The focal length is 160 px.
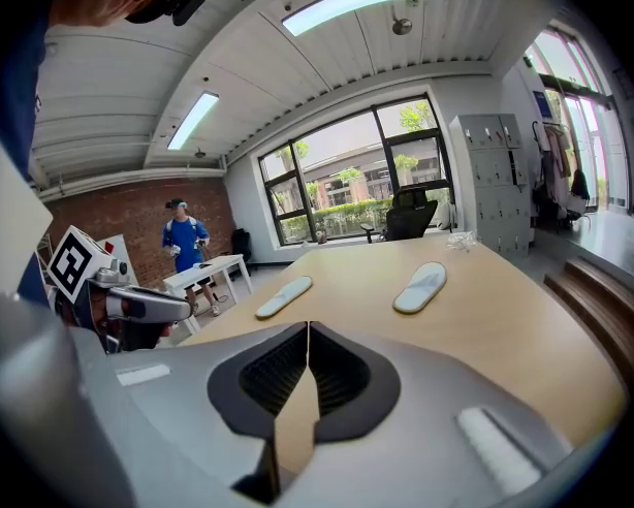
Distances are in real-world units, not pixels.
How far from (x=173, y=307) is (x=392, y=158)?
9.391ft

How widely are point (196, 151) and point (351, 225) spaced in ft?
11.252

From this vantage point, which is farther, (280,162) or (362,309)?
(280,162)

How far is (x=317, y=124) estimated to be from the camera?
224.2cm

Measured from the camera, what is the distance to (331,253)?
95.1 centimetres

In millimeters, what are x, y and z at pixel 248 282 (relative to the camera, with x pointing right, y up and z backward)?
(-793, -336, -1696)

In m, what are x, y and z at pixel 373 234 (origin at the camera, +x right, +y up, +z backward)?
(1.037, 0.345, -2.752)

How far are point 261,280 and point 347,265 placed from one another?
7.922 feet

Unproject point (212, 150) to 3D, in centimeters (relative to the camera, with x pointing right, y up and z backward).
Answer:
(-217.0, 213.1, -242.2)

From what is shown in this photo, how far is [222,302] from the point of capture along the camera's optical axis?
7.112 feet

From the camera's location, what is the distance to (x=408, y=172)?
2122 millimetres

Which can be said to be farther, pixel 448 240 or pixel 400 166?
pixel 400 166

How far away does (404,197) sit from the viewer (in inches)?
43.48

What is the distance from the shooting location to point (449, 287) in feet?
1.180

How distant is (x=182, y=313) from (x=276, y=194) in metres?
3.428

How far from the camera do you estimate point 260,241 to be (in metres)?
3.449

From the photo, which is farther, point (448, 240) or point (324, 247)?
point (324, 247)

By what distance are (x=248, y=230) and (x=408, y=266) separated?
143.10 inches

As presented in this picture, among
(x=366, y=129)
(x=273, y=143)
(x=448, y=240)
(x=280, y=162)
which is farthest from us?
(x=280, y=162)

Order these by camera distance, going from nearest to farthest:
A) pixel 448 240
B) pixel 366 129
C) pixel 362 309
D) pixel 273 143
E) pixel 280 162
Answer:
pixel 362 309
pixel 448 240
pixel 366 129
pixel 273 143
pixel 280 162

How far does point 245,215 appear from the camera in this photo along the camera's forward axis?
11.134 ft

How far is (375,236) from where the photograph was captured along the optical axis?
2624mm

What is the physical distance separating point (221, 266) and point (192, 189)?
2.552 meters
